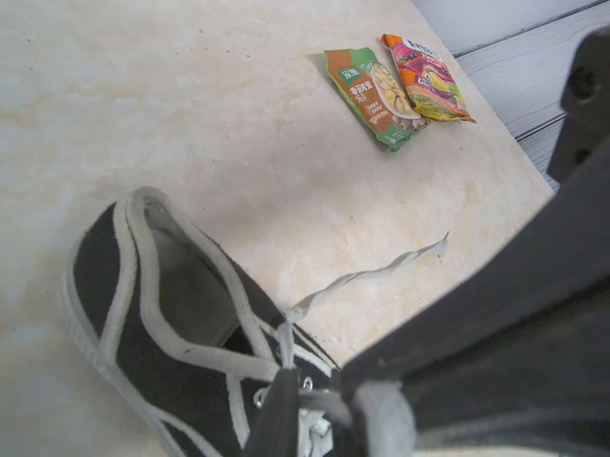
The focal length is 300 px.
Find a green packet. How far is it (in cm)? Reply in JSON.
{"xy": [377, 99], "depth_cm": 38.4}
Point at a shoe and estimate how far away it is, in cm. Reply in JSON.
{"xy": [144, 301], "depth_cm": 11.4}
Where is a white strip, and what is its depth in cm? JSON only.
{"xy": [232, 384], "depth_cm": 11.2}
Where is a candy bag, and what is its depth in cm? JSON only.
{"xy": [433, 91], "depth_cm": 43.3}
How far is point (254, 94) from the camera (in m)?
0.306
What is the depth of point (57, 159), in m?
0.197
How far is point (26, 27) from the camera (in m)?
0.228
